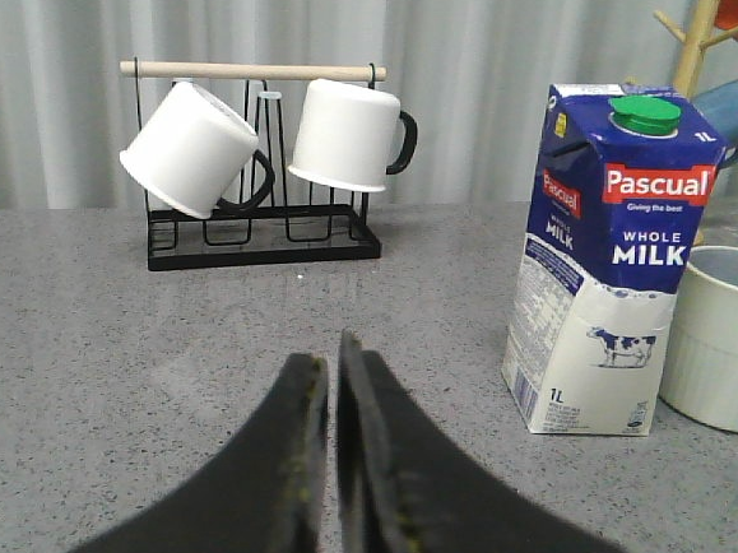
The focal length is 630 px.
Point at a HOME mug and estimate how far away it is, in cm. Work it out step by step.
Position in the image: (194, 145)
Endpoints: (150, 119), (257, 203)
Span in the image = √((257 - 150)² + (203 - 119)²) = 136 px
Physical span ≈ 12.2 cm
Depth = focal length · physical span / span in the image = 630 · 12.2 / 136 = 56.5 cm
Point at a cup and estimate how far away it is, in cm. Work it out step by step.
Position in the image: (347, 126)
Endpoints: (344, 188), (368, 88)
Span in the image = √((368 - 344)² + (188 - 88)²) = 103 px
Physical span ≈ 8.9 cm
Depth = focal length · physical span / span in the image = 630 · 8.9 / 103 = 54.4 cm
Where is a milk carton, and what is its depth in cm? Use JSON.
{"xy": [630, 154], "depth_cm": 31.0}
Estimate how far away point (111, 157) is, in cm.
73.0
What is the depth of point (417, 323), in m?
0.52
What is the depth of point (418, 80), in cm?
76.2
